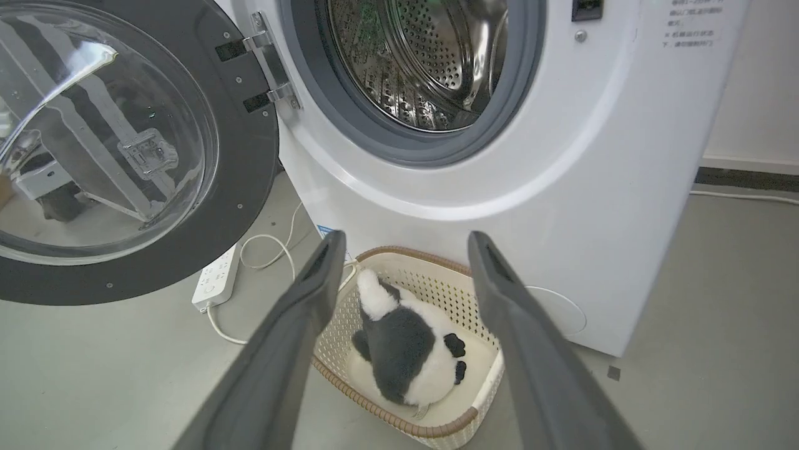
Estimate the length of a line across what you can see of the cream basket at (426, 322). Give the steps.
True span ≈ 24.4 cm
Edge pixels: (379, 418), (456, 263)
Span in pixels = sqrt((456 - 379)^2 + (418 - 263)^2) = 173 px
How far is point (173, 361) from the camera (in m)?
0.689
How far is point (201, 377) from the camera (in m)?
0.635
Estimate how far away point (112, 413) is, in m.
0.615
